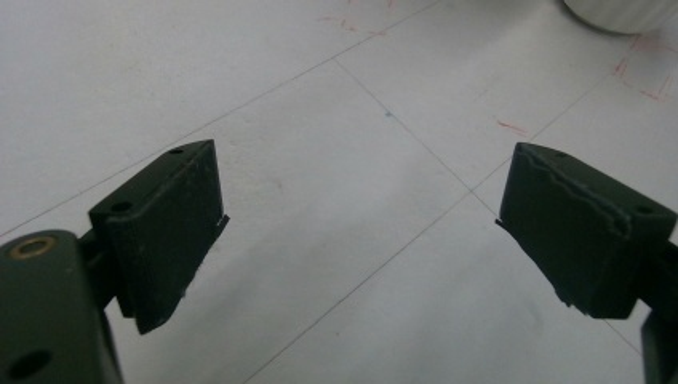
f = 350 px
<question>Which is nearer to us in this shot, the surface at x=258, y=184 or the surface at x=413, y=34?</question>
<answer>The surface at x=258, y=184.</answer>
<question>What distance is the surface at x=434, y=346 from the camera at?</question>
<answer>0.116 m.</answer>
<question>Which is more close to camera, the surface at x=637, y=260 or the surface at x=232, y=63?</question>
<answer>The surface at x=637, y=260.</answer>
